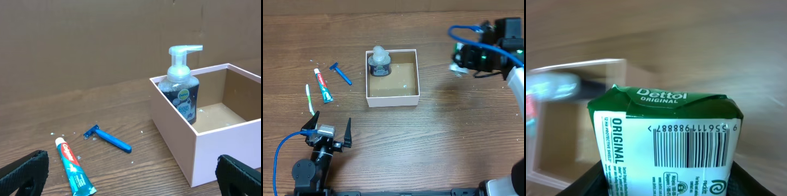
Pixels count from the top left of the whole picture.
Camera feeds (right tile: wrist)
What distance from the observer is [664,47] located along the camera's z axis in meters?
0.33

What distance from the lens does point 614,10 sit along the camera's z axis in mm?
392

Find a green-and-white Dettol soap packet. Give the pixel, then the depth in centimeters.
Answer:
(667, 142), 6.3 centimeters

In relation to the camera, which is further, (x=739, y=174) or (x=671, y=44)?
(x=671, y=44)

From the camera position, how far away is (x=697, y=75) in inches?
11.61

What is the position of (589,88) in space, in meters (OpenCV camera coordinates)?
(-0.119, -0.018, 0.330)

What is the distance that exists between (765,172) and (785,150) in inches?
1.60

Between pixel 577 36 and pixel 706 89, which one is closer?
pixel 706 89

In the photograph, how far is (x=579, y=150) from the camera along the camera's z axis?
0.40 metres

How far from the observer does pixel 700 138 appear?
0.201ft

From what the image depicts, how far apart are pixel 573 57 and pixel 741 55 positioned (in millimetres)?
374

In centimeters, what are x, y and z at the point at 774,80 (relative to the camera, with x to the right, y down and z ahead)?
(16.5, -2.5, 24.3)

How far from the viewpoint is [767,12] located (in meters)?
0.25

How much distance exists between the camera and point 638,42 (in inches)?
14.00

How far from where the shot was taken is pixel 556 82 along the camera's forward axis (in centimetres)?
28.9

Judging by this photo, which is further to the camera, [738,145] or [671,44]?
[671,44]

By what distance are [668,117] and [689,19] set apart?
0.29 metres

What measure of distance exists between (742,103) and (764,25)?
0.12m
